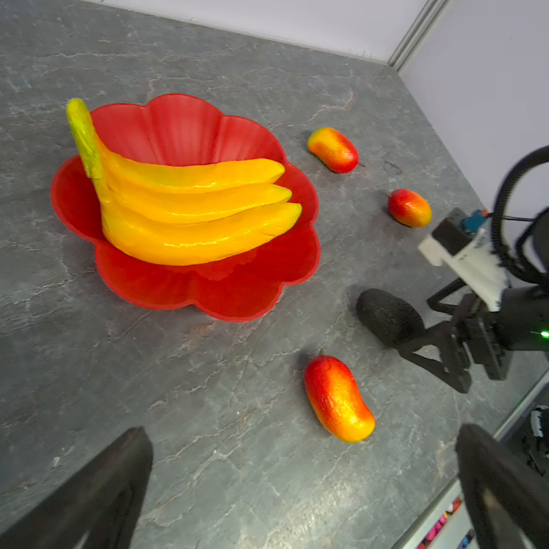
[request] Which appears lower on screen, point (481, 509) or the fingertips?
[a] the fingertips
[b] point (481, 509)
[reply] b
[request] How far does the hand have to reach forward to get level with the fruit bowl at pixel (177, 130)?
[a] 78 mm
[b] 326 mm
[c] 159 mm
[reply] b
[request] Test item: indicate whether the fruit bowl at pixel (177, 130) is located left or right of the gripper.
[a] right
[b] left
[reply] b
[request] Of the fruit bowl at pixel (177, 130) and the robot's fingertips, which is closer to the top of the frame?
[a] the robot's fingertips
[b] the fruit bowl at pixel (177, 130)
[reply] b
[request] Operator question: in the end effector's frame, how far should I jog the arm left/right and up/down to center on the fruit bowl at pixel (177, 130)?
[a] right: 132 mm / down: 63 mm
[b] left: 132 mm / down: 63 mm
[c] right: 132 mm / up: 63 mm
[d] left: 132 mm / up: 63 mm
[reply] d
